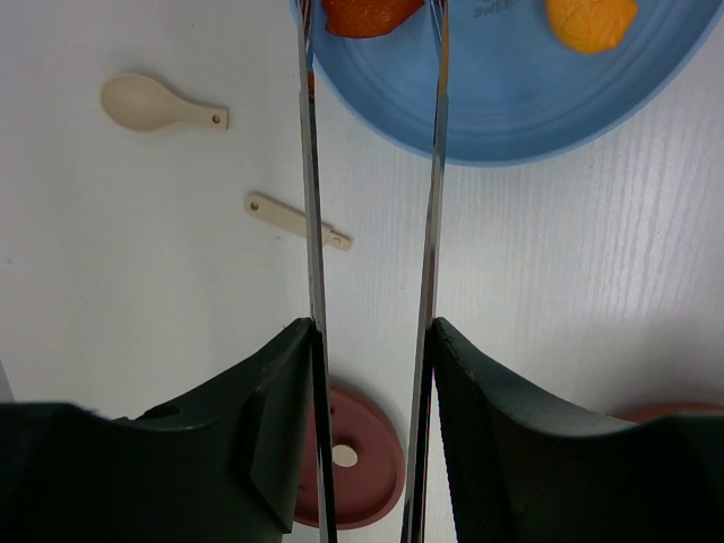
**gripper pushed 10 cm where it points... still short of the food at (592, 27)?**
yes

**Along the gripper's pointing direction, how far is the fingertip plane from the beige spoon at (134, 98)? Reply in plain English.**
Roughly 16.4 cm.

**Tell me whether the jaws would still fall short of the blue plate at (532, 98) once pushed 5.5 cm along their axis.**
yes

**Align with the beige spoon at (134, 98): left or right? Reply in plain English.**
Easy: left.

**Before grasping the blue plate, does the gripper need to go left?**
no

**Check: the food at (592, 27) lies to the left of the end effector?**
no

